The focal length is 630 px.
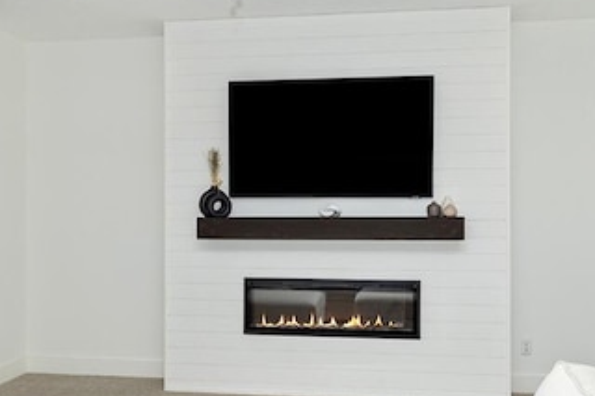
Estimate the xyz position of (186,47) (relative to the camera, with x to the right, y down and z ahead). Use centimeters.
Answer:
(-78, -106, 448)

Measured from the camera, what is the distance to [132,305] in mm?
4826

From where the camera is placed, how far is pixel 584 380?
1.68 metres

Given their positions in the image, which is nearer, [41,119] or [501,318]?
[501,318]

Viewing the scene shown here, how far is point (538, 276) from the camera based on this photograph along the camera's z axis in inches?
172

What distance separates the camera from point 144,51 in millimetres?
4848

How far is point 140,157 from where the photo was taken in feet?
15.9

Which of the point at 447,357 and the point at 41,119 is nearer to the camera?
the point at 447,357

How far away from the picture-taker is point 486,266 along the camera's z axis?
13.5 feet

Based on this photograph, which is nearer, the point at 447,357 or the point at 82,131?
the point at 447,357

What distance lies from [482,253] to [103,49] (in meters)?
3.22

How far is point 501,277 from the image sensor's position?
4096 mm

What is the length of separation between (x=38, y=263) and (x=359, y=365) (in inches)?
104

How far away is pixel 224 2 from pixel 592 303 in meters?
3.22

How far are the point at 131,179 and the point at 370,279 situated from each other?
2009 millimetres

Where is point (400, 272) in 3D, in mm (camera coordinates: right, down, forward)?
(706, 510, 4226)

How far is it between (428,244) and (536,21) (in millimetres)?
1747

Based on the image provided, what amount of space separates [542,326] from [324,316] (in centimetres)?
154

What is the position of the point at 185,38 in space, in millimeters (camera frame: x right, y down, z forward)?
(-790, -1125, 4483)

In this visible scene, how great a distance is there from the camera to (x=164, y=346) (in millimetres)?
4617

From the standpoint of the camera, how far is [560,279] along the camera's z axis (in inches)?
171
